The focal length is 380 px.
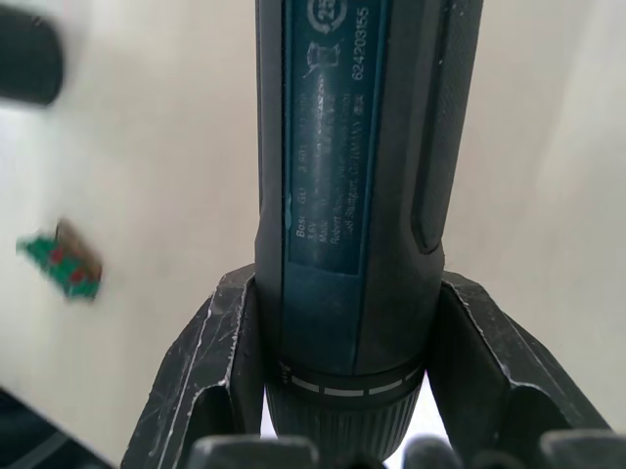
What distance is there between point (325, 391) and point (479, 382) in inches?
1.09

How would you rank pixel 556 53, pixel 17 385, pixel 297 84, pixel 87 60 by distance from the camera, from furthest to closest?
pixel 17 385 → pixel 87 60 → pixel 556 53 → pixel 297 84

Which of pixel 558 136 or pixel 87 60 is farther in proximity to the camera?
pixel 87 60

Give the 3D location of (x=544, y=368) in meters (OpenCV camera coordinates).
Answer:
(0.036, 0.022, 0.060)

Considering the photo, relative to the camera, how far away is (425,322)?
0.241ft

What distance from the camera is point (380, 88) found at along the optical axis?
5.6cm

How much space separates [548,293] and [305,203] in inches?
2.61

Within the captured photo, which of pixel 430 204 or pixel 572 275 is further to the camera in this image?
pixel 572 275

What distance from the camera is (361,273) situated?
0.208ft

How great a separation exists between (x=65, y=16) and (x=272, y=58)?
175 millimetres

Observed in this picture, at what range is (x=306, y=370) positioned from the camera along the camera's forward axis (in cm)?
7.2

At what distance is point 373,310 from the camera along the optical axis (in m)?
0.066

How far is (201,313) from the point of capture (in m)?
0.072

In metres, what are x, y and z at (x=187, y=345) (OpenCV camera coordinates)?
(-0.022, 0.020, 0.065)

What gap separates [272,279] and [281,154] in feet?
0.074

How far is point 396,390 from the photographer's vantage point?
7.5 centimetres

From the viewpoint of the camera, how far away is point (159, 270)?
0.162 metres
